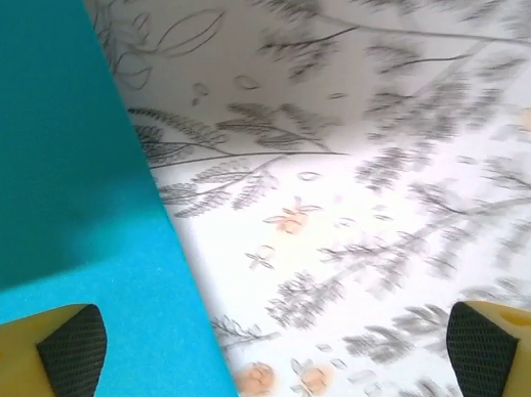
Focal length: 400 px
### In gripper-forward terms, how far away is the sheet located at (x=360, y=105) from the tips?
Approximately 5.7 centimetres.

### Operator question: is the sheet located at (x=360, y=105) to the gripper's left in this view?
No.

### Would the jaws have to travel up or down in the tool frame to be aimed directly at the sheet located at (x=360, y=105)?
Up.

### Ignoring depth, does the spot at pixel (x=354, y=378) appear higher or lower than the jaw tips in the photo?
Lower.

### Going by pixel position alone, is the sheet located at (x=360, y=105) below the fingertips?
No.

